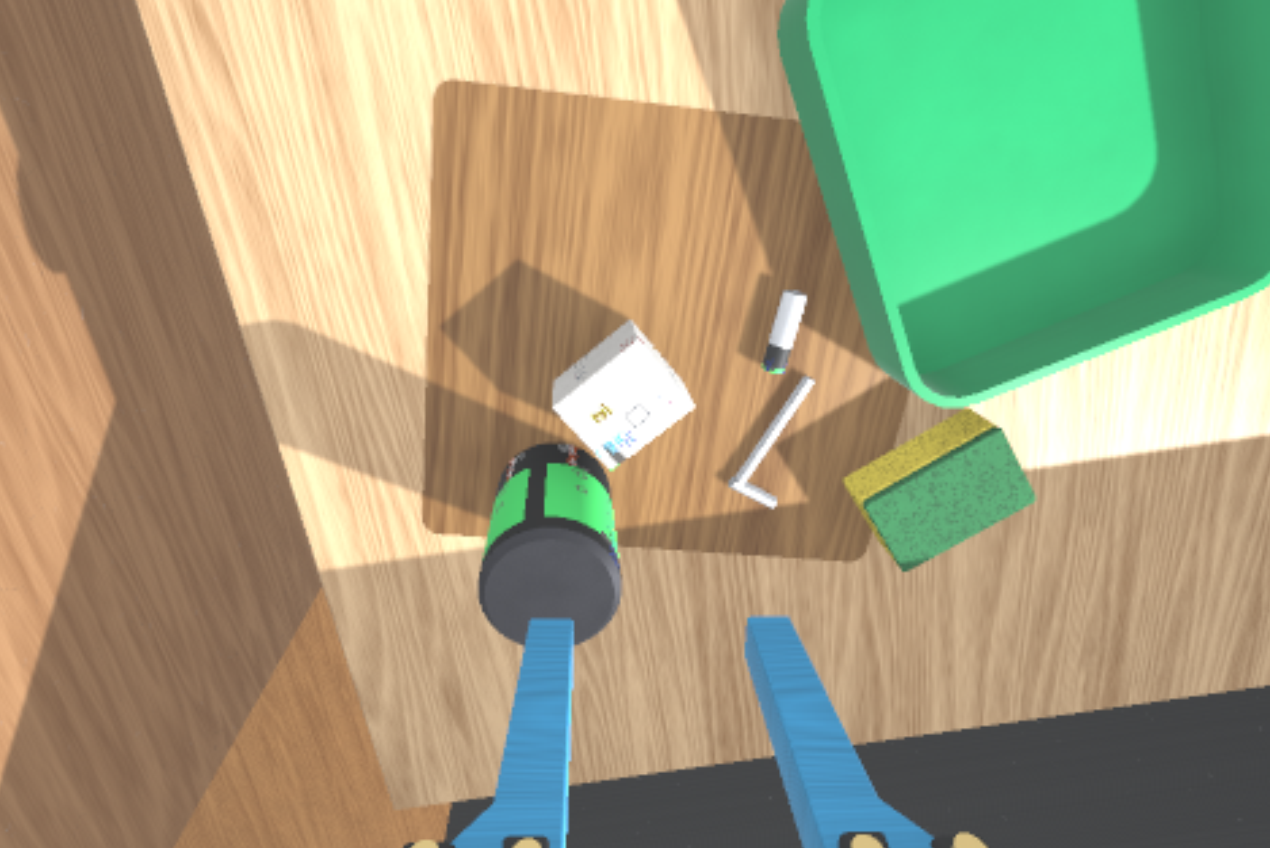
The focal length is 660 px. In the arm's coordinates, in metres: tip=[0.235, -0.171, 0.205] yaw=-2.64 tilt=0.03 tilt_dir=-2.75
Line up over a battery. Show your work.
Battery: at (783, 331)
Where the gripper would land: (602, 332)
Gap right in the picture ≈ 0.108 m
Gap up in the picture ≈ 0.002 m
Picture right, in the arm's axes = (cos(yaw), sin(yaw)) = (cos(-2.64), sin(-2.64)) = (-0.877, -0.481)
Picture up, in the arm's axes = (-sin(yaw), cos(yaw)) = (0.481, -0.877)
Move = gap right × picture right + gap up × picture up = 0.108 × (-0.877, -0.481) + 0.002 × (0.481, -0.877) = (-0.094, -0.054) m
Target = tip + move = (0.235, -0.171) + (-0.094, -0.054) = (0.141, -0.225) m
Distance to move = √((-0.094)² + (-0.054)²) = 0.108 m
Lined up already (within 0.02 m)? 0.108 ≥ 0.02, so no
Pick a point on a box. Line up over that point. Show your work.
Box: at (621, 396)
Where the gripper would land: (602, 332)
Gap right in the picture ≈ 0.009 m
Gap up in the picture ≈ -0.025 m
Picture right, in the arm's axes = (cos(yaw), sin(yaw)) = (cos(-2.64), sin(-2.64)) = (-0.877, -0.481)
Picture up, in the arm's axes = (-sin(yaw), cos(yaw)) = (0.481, -0.877)
Move = gap right × picture right + gap up × picture up = 0.009 × (-0.877, -0.481) + (-0.025) × (0.481, -0.877) = (-0.020, 0.018) m
Target = tip + move = (0.235, -0.171) + (-0.020, 0.018) = (0.215, -0.153) m
Distance to move = √((-0.020)² + 0.018²) = 0.027 m
Lined up already (within 0.02 m)? 0.027 ≥ 0.02, so no
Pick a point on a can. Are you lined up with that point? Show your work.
Can: at (551, 545)
Where the gripper would land: (602, 332)
Gap right in the picture ≈ -0.031 m
Gap up in the picture ≈ -0.079 m
Picture right, in the arm's axes = (cos(yaw), sin(yaw)) = (cos(-2.64), sin(-2.64)) = (-0.877, -0.481)
Picture up, in the arm's axes = (-sin(yaw), cos(yaw)) = (0.481, -0.877)
Move = gap right × picture right + gap up × picture up = -0.031 × (-0.877, -0.481) + (-0.079) × (0.481, -0.877) = (-0.011, 0.084) m
Target = tip + move = (0.235, -0.171) + (-0.011, 0.084) = (0.224, -0.087) m
Distance to move = √((-0.011)² + 0.084²) = 0.085 m
Lined up (within 0.02 m)? 0.085 ≥ 0.02, so no
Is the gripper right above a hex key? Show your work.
Hex key: at (767, 442)
Where the gripper would land: (602, 332)
Gap right in the picture ≈ 0.107 m
Gap up in the picture ≈ -0.073 m
Picture right, in the arm's axes = (cos(yaw), sin(yaw)) = (cos(-2.64), sin(-2.64)) = (-0.877, -0.481)
Picture up, in the arm's axes = (-sin(yaw), cos(yaw)) = (0.481, -0.877)
Move = gap right × picture right + gap up × picture up = 0.107 × (-0.877, -0.481) + (-0.073) × (0.481, -0.877) = (-0.129, 0.013) m
Target = tip + move = (0.235, -0.171) + (-0.129, 0.013) = (0.106, -0.158) m
Distance to move = √((-0.129)² + 0.013²) = 0.130 m
Lined up (within 0.02 m)? 0.130 ≥ 0.02, so no
